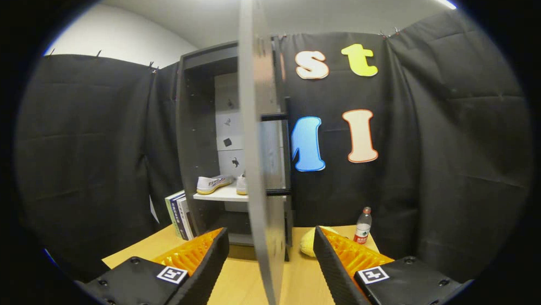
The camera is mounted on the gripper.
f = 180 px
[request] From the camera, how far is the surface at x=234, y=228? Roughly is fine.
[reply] Maybe 66 centimeters.
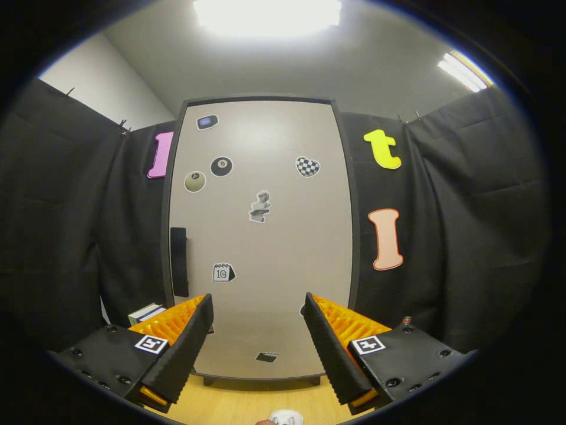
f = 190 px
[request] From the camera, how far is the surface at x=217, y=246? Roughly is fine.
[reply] Maybe 33 centimeters.
